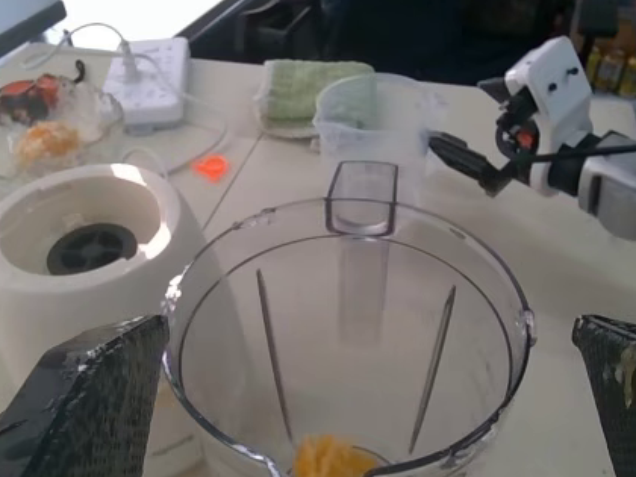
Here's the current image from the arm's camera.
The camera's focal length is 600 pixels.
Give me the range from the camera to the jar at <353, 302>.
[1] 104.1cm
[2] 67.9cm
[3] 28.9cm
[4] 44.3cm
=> [3] 28.9cm
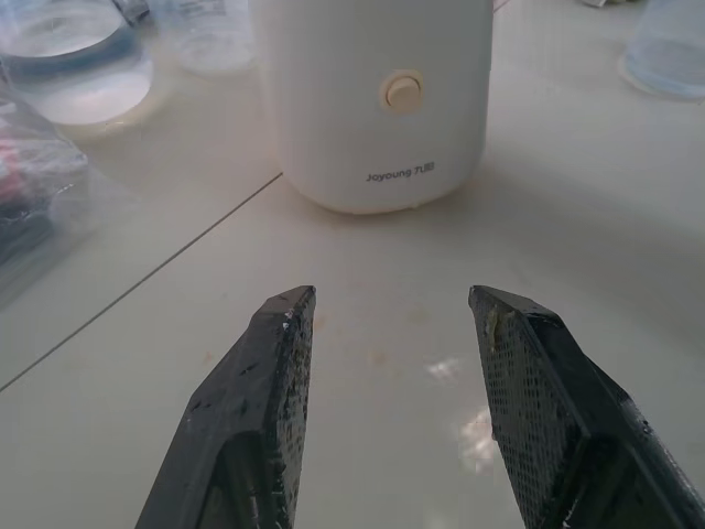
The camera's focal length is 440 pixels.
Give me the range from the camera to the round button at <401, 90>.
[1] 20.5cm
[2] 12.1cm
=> [1] 20.5cm
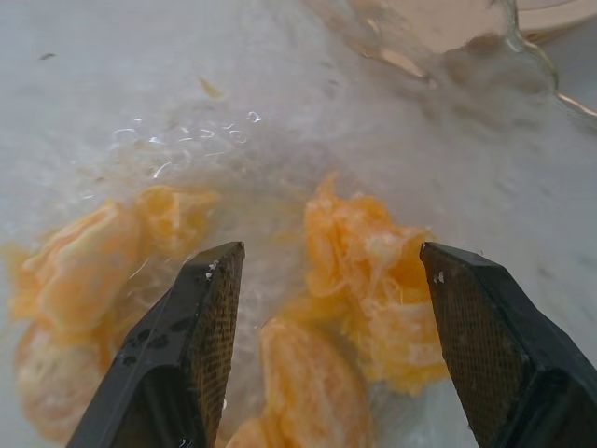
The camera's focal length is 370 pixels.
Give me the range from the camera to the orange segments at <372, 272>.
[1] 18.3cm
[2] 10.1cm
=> [2] 10.1cm
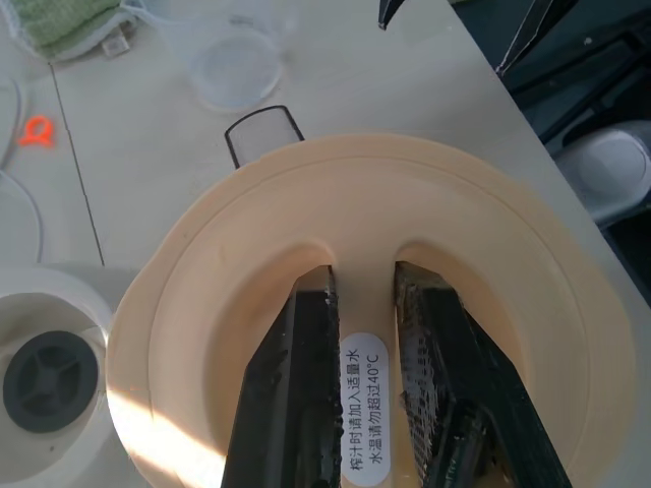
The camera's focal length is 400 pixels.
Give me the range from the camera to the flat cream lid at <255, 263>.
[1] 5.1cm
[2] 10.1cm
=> [2] 10.1cm
